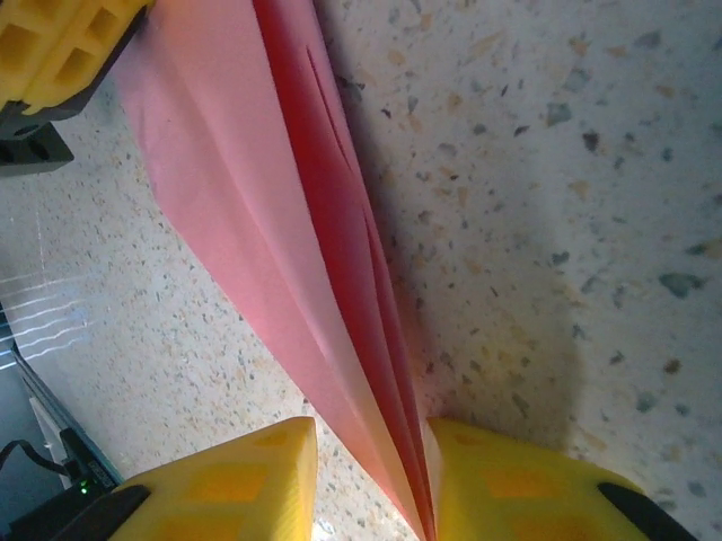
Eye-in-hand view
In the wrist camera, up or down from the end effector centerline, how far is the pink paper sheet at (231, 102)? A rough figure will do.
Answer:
64 mm up
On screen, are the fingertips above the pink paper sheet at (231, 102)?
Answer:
No
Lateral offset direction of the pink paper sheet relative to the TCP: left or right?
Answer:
Left
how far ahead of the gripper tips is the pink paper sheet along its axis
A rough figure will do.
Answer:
33 mm
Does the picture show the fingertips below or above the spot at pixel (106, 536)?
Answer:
Above
